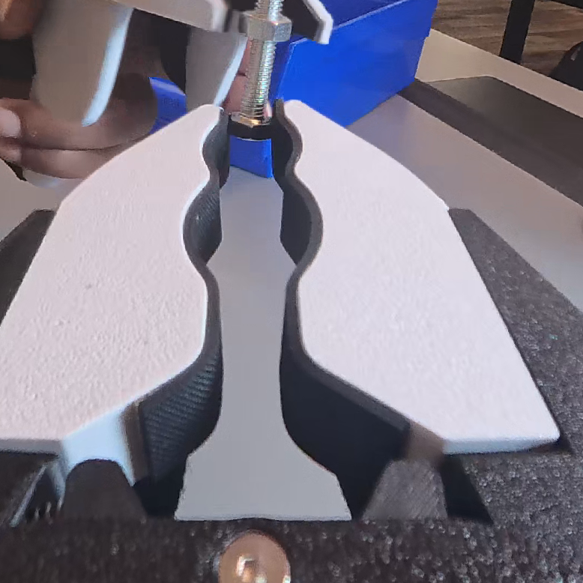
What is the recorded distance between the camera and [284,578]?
5.7 cm

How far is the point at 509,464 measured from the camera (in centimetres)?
6.9

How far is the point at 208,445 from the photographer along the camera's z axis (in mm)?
252

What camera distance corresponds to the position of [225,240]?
0.36m

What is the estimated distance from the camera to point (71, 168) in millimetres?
222

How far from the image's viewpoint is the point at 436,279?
8.6 cm
